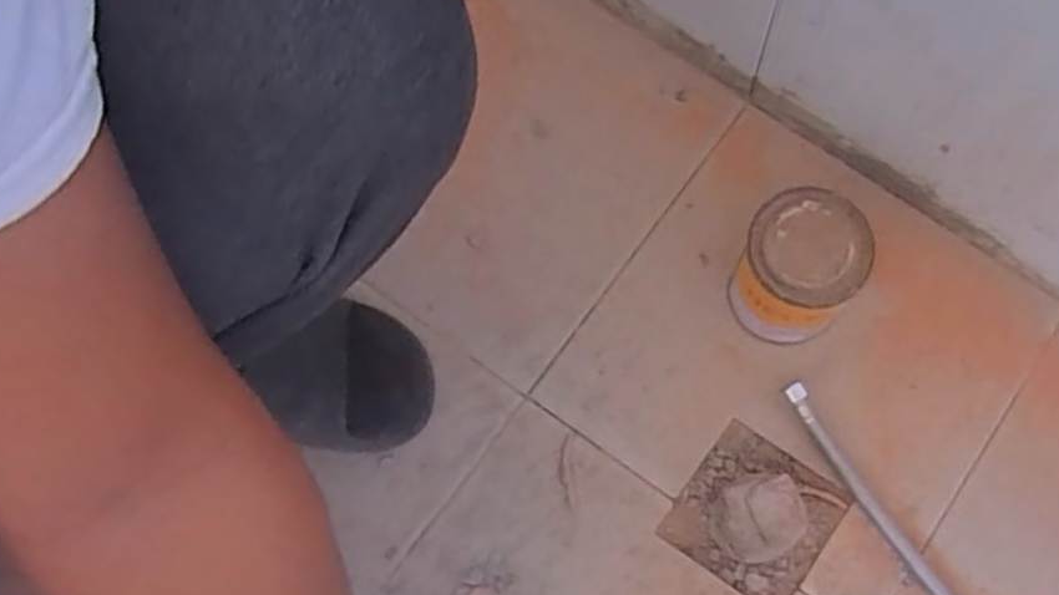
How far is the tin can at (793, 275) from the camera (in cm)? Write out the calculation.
Edges: (801, 185), (801, 343)
Actual span ~ 11.1 cm
Span in pixels = 343 - 185 = 158 px
Focal length ~ 840 px
Depth = focal length * actual span / span in pixels = 840 * 11.1 / 158 = 59.0 cm
